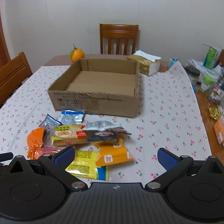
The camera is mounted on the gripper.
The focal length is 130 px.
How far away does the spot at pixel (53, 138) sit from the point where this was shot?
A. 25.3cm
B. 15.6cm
A. 25.3cm
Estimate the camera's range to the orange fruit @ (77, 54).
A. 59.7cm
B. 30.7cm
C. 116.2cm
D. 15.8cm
A. 59.7cm
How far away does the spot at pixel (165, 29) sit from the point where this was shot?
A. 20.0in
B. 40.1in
B. 40.1in
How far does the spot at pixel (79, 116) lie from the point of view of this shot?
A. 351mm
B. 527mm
A. 351mm
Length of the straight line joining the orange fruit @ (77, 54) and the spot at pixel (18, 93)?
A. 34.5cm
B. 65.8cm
A. 34.5cm
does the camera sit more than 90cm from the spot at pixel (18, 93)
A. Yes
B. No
B. No
